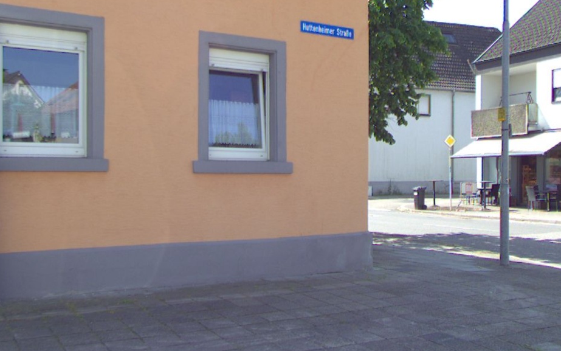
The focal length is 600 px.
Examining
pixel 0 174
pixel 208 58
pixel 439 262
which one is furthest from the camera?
pixel 439 262

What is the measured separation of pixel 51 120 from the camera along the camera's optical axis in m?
6.65

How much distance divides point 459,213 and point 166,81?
18517 mm

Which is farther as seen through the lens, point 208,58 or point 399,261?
point 399,261

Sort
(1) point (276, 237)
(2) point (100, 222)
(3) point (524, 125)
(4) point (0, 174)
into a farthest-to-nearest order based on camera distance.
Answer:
(3) point (524, 125)
(1) point (276, 237)
(2) point (100, 222)
(4) point (0, 174)

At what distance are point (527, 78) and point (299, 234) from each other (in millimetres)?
23691

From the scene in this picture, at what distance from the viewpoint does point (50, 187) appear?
637 cm

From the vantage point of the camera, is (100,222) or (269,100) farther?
(269,100)

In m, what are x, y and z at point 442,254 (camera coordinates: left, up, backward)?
(-2.78, -1.31, -10.52)

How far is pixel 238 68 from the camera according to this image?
7.88m

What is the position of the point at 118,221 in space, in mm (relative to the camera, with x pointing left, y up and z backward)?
(1825, -502, -6756)

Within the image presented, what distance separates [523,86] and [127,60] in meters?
25.5

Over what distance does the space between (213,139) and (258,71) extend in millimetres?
1090

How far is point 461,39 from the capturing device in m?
45.5

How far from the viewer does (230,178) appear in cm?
747

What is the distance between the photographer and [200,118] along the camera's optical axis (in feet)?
23.8

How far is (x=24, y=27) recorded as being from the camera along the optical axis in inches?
251

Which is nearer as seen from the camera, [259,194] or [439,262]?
[259,194]

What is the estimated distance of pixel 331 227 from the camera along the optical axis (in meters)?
8.32

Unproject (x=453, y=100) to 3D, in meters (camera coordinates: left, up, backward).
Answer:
(-11.52, 4.85, -40.72)

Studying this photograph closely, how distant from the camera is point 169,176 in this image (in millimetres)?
7062

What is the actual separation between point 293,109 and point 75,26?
115 inches

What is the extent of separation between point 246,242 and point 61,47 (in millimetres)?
3106
